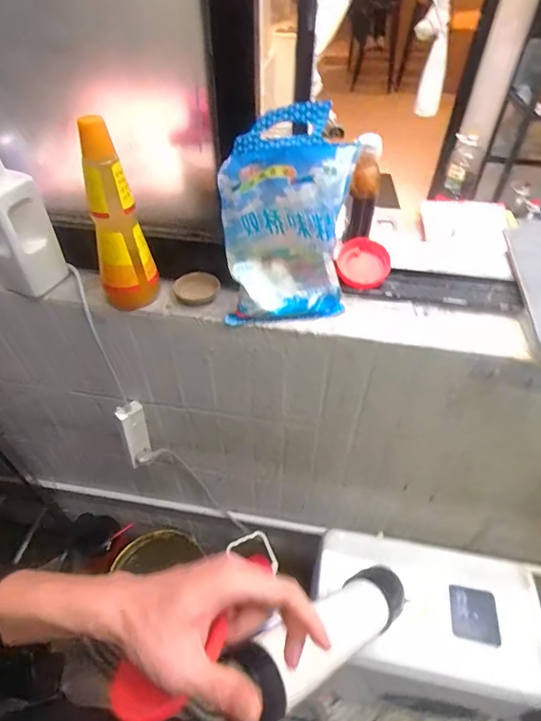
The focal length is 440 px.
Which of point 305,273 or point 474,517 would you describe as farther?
point 474,517

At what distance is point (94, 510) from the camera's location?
1.387 metres

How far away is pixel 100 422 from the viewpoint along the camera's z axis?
1031 mm

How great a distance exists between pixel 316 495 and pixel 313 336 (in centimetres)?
54.4

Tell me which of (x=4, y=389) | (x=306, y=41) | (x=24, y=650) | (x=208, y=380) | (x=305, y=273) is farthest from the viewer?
(x=306, y=41)

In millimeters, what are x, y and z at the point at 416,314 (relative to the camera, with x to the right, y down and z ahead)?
(240, -75, 719)

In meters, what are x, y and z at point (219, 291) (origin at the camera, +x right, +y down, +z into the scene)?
(-0.086, -0.114, 0.730)

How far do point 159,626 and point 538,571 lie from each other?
114.3 centimetres

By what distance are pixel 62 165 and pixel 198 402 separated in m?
0.683

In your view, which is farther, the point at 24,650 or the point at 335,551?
the point at 335,551

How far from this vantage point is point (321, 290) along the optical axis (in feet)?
2.256

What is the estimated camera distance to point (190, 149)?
0.730 m

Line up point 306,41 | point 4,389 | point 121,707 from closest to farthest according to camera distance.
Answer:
1. point 121,707
2. point 4,389
3. point 306,41

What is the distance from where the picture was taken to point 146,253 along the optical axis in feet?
2.242

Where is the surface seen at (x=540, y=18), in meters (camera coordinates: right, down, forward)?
(1.302, -1.647, 2.110)

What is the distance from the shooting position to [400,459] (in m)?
0.898

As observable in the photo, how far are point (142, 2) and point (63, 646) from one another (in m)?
0.789

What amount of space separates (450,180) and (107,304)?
2.447 metres

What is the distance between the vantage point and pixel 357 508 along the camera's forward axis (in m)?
1.101

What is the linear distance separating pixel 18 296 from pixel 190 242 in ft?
1.063

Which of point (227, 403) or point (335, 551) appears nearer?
point (227, 403)

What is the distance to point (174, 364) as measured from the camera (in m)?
0.819

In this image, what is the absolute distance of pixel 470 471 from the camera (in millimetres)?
867
